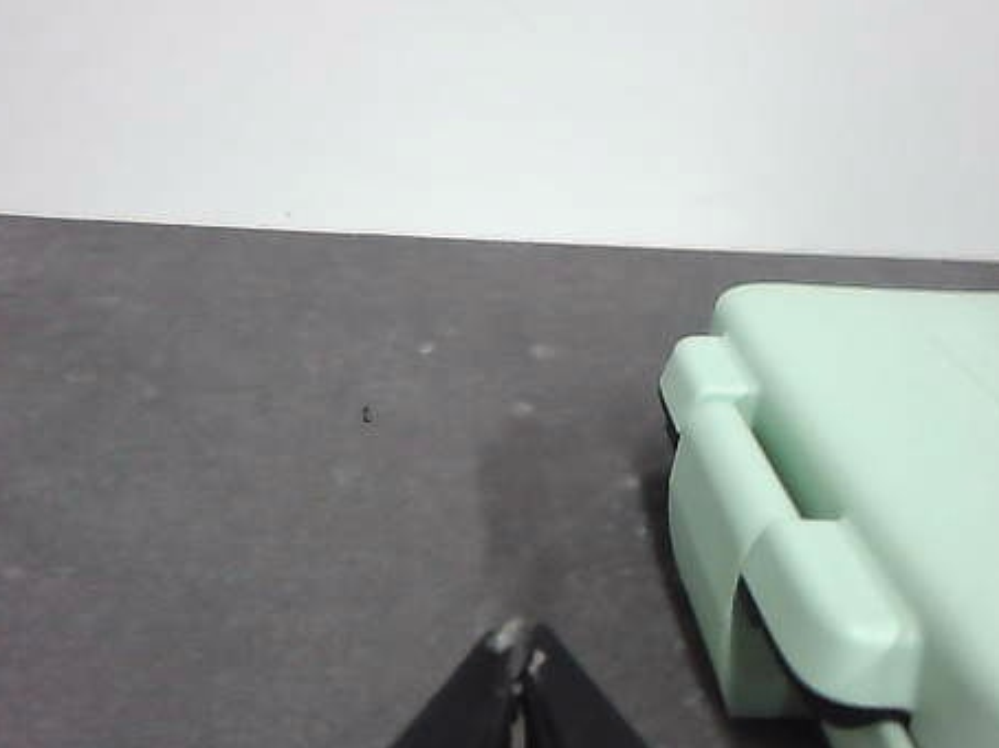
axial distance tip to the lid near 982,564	108 millimeters
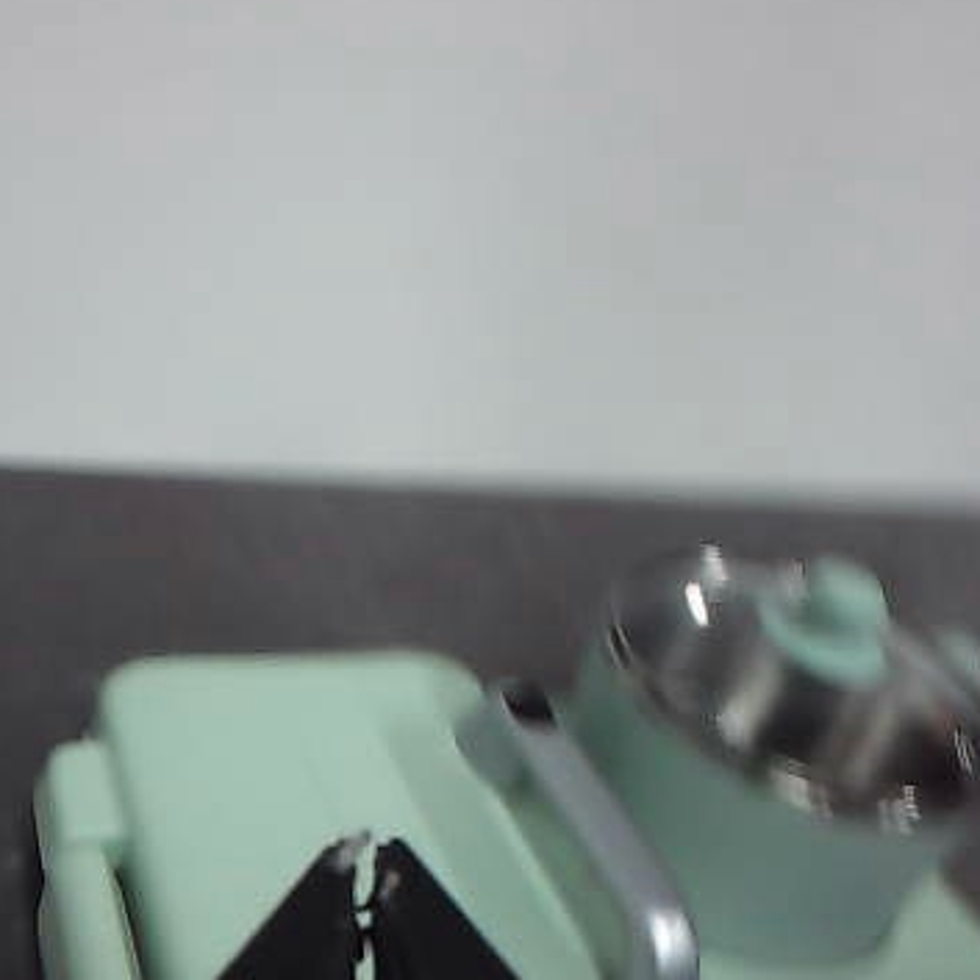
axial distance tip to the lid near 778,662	337 millimeters
